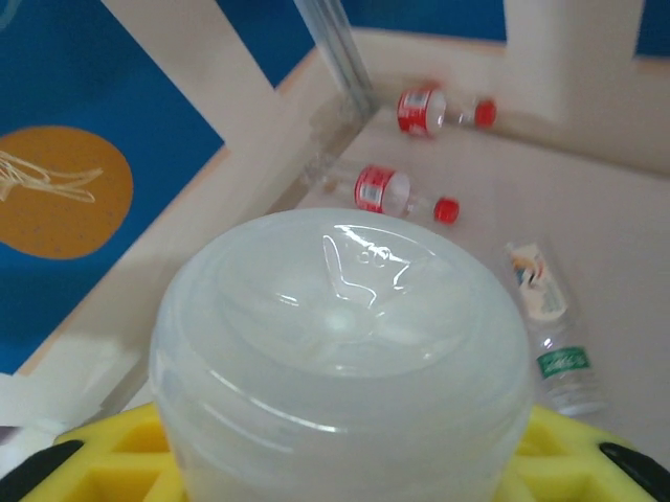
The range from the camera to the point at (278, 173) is 67.5cm.
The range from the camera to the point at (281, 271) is 8.4cm.
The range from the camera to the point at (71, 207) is 48.4cm.
